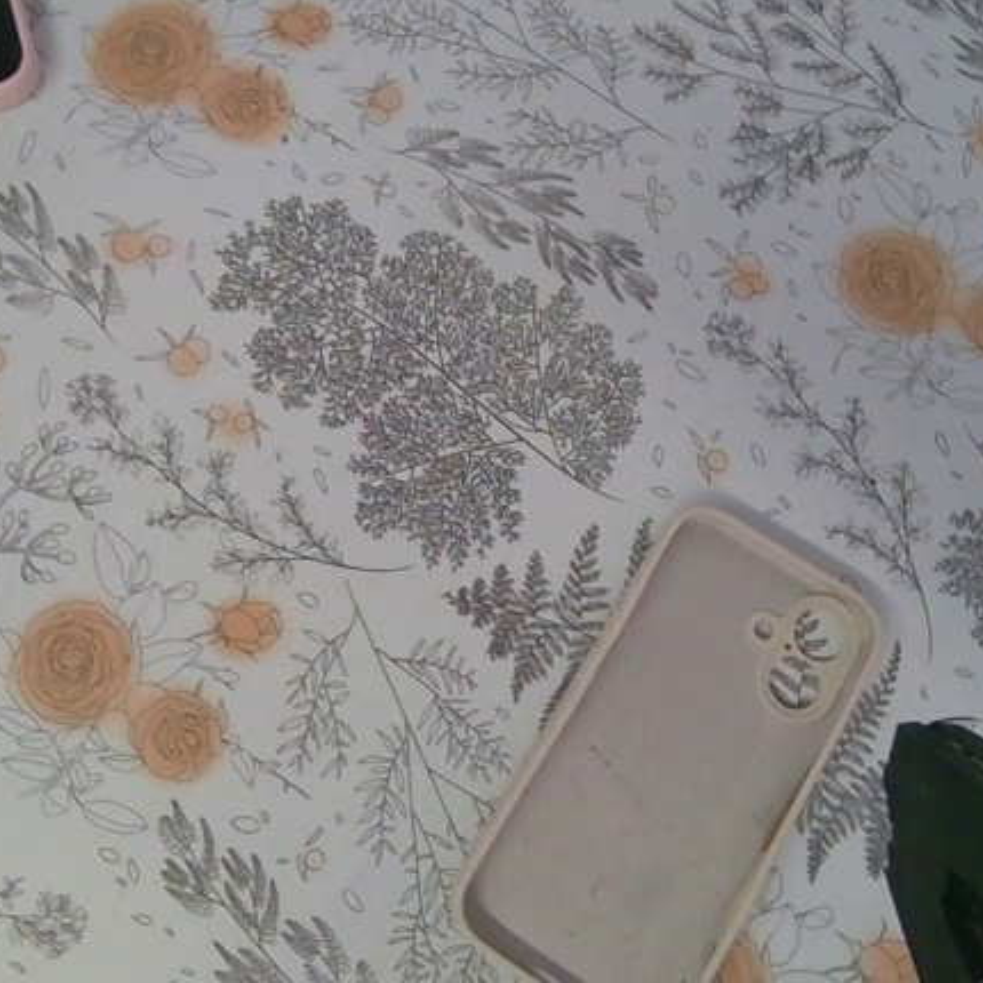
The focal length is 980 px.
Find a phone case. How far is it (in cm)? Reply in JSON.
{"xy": [622, 856], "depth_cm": 29.7}
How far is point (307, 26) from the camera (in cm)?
36.4
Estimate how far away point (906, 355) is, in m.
0.34
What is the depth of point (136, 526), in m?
0.32
